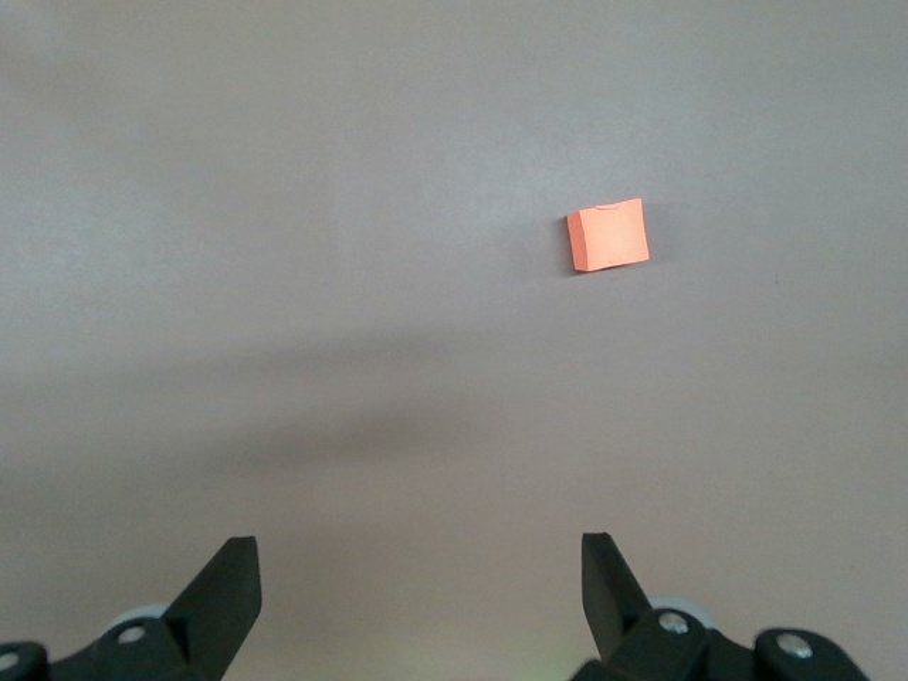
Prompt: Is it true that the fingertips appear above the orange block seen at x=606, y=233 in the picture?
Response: No.

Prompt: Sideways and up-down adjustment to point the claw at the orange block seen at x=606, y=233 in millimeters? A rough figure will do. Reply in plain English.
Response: Centering the claw on the orange block seen at x=606, y=233 means moving it 161 mm right and 123 mm up.

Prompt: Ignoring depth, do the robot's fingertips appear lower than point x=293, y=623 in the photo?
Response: No.

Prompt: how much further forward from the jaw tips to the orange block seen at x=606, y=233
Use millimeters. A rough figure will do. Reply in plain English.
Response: Measured along the approach axis, the fingertips are short of the orange block seen at x=606, y=233 by 392 mm.

